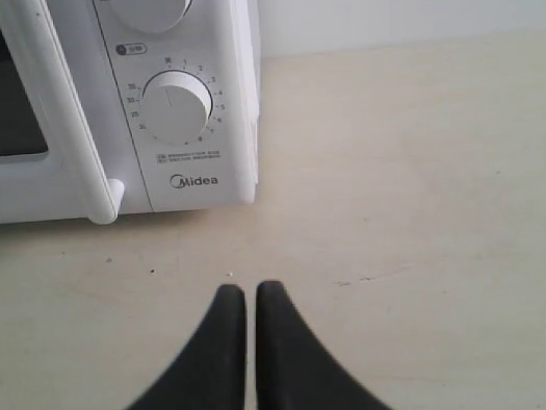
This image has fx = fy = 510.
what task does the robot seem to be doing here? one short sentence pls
The gripper seems to be near a Midea microwave on a counter, maybe about to operate it, but no clear action is visible yet.
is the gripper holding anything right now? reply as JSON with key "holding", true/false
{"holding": false}
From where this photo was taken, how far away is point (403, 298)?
13.4 inches
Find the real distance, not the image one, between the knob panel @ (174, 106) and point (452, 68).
15.5 inches
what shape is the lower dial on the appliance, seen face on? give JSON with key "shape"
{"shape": "round"}
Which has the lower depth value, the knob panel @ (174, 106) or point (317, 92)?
The knob panel @ (174, 106)
